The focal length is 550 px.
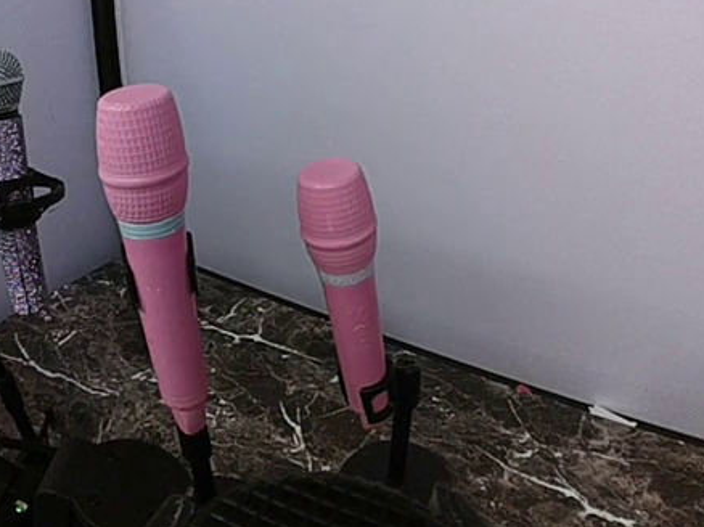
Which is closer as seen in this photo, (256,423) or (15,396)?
(15,396)

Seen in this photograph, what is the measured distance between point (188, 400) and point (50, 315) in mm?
551

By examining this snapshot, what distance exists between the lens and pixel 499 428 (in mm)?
595

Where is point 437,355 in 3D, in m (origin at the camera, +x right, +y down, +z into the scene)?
(0.117, 0.125, 0.738)

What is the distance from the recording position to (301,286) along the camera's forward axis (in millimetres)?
819

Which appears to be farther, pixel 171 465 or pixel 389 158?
pixel 389 158

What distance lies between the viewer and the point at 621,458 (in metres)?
0.544

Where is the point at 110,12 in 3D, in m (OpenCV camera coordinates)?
(-0.395, -0.415, 0.782)

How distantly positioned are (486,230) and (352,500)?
0.566 metres

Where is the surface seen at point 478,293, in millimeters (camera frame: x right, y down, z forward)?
(156, 37, 668)

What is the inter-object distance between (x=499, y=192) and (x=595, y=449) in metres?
0.311

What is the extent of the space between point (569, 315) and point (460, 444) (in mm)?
196

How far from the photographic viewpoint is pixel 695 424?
57.4 cm

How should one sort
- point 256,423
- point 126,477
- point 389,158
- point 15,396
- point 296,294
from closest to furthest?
point 126,477, point 15,396, point 256,423, point 389,158, point 296,294

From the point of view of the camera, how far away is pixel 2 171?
0.386m

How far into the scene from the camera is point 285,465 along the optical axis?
1.781 ft

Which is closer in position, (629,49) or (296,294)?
(629,49)

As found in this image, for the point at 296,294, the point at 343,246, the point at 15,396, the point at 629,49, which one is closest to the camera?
the point at 343,246

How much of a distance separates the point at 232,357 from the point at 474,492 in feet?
1.150

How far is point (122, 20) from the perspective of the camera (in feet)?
2.584

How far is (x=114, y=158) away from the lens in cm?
22.8

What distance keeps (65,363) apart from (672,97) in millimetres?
779

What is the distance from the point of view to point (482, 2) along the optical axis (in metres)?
0.514
